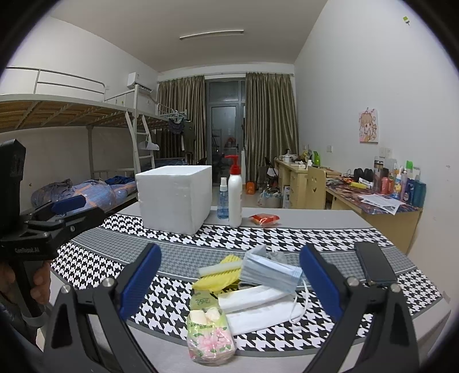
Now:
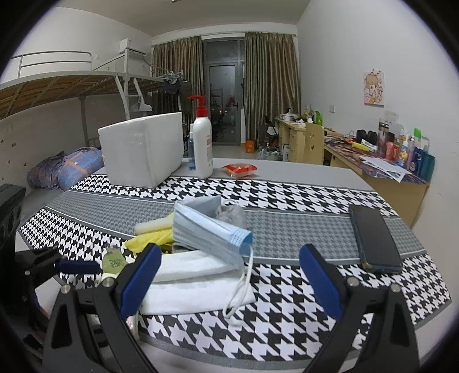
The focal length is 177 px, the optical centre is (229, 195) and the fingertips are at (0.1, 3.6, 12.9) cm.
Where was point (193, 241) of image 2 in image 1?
[258, 279]
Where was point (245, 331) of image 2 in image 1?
[303, 332]
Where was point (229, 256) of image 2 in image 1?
[288, 286]
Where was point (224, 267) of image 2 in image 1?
[282, 294]
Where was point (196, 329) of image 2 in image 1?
[272, 337]
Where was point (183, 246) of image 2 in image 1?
[247, 283]
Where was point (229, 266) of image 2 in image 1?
[285, 293]
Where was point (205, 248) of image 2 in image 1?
[267, 283]
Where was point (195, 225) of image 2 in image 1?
[267, 268]
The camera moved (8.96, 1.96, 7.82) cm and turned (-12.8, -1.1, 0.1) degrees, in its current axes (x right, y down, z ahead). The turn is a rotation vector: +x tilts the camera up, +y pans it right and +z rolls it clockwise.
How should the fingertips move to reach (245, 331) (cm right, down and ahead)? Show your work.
In image 1: (303, 332)
Lens distortion: too large to triangulate
Estimated depth ≈ 12.4 cm
Right of the camera ≈ 1.4 cm
Down from the camera ≈ 12.3 cm
From the fingertips = (right, down, depth) - fingertips = (1.4, 12.3, 12.4) - (0.1, 3.6, 12.9) = (1.3, 8.7, -0.5) cm
Between the fingers? no
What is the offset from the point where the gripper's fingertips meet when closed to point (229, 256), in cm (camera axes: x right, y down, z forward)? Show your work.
In image 1: (288, 286)
Lens distortion: too large to triangulate
Estimated depth ≈ 16.4 cm
Right of the camera ≈ 0.0 cm
Down from the camera ≈ 5.9 cm
From the fingertips = (right, down, depth) - fingertips = (0.0, 5.9, 16.4) - (0.1, 3.6, 12.9) = (-0.1, 2.3, 3.5) cm
Between the fingers? no
